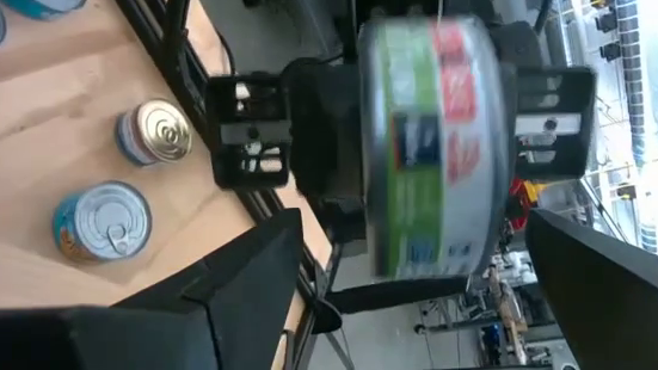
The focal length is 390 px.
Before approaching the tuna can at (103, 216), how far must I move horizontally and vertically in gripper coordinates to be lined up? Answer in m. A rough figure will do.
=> left 0.29 m and down 0.14 m
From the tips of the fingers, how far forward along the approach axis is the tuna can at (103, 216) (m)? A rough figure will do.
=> 0.25 m
